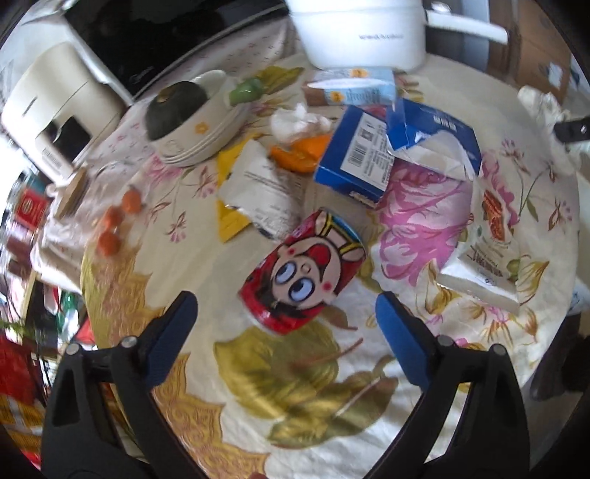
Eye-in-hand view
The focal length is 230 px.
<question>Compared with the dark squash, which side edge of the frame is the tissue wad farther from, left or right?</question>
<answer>Left.</answer>
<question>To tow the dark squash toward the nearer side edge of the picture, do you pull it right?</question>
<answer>No.</answer>
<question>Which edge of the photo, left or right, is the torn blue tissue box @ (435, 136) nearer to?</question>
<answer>Right.</answer>
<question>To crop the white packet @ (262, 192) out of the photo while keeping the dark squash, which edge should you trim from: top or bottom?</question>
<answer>Bottom.</answer>
